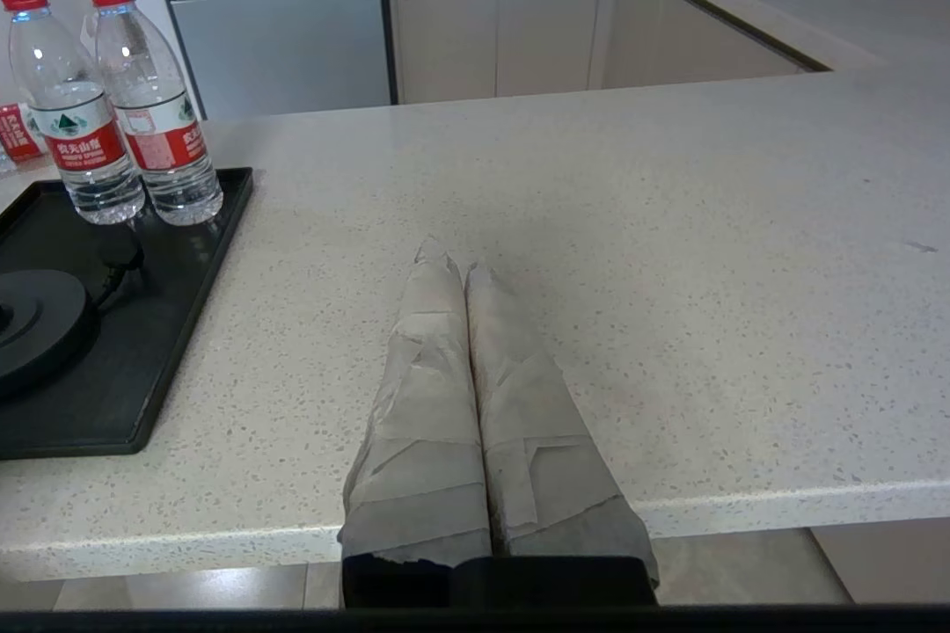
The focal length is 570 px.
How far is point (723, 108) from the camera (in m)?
0.664
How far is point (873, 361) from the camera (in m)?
0.368
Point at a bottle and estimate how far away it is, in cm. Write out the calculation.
Location: (139, 67)
Endpoints: (119, 121), (187, 96)
Size in pixels = sqrt((187 - 119)^2 + (121 - 96)^2) = 72 px
Real size ≈ 6.2 cm
Depth = focal length * real size / size in pixels = 570 * 6.2 / 72 = 49.1 cm
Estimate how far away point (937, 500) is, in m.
0.316
